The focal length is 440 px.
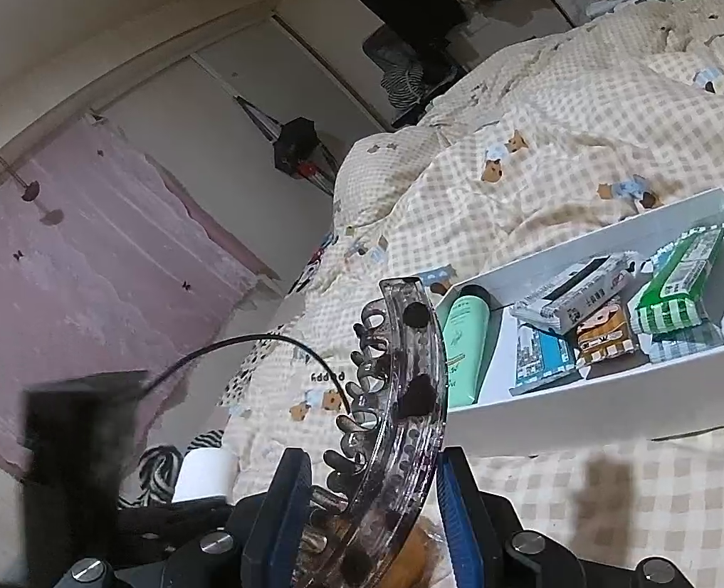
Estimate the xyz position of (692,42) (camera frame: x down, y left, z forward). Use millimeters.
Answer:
(-494, -596, 540)

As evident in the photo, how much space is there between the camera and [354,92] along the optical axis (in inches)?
114.23

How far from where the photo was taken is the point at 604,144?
360 mm

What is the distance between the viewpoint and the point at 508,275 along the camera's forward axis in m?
0.373

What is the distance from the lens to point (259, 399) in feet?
2.333

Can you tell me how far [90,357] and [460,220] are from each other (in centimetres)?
149.4

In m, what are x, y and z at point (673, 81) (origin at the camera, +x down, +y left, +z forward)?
(-0.228, -0.308, 0.324)

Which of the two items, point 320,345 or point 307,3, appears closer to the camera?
point 320,345

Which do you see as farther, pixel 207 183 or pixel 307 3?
pixel 307 3

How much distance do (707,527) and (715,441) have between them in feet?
0.143

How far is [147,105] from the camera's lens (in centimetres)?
187.2

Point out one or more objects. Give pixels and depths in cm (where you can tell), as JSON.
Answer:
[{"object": "bread", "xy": [391, 579]}, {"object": "white box", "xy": [619, 408], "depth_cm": 15.5}]

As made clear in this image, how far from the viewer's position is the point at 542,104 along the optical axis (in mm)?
475

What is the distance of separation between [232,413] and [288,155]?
1.737 meters

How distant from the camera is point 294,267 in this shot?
2.181 metres

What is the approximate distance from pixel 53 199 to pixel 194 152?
74.1 centimetres

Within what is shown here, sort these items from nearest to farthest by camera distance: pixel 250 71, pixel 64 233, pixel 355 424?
pixel 355 424 → pixel 64 233 → pixel 250 71

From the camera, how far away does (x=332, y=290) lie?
2.787 feet
